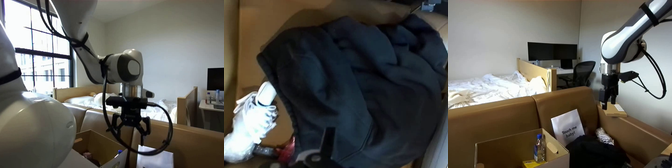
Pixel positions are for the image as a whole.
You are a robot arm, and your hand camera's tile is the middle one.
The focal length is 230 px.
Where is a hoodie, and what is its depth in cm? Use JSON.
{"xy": [355, 94], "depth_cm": 48.1}
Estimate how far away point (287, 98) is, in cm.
55.9
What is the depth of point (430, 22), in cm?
58.2
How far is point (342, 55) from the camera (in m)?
0.483
